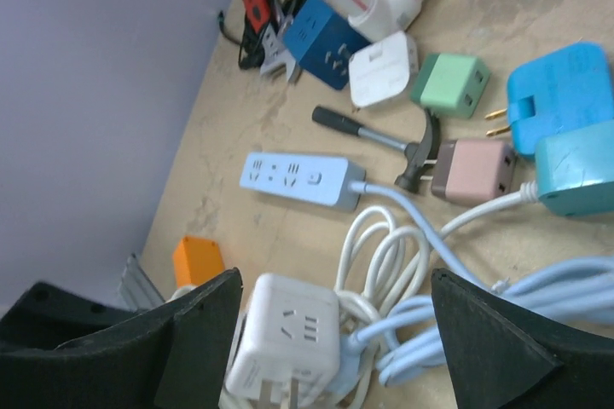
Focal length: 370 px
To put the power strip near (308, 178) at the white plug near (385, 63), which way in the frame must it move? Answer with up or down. up
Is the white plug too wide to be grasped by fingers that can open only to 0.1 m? no
